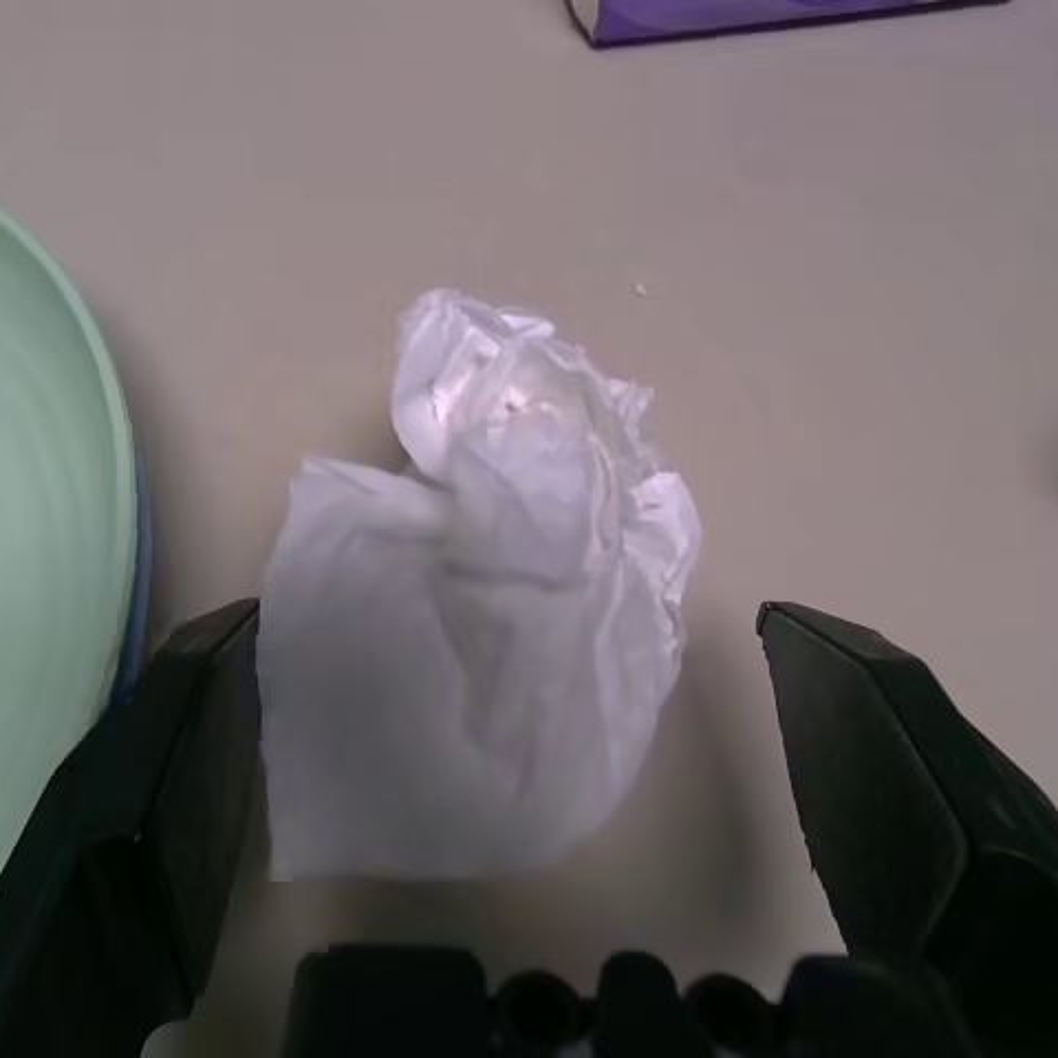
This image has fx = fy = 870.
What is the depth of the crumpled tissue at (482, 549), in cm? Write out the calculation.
True size ≈ 7.6 cm
Edges: (434, 878), (518, 312)
Size in the image = √((518 - 434)² + (878 - 312)²) = 572 px
Distance from the camera = focal length × true size / size in the image = 870 × 7.6 / 572 = 11.6 cm
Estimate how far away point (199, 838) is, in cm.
8.6
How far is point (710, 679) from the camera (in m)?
0.149
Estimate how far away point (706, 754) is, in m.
0.143
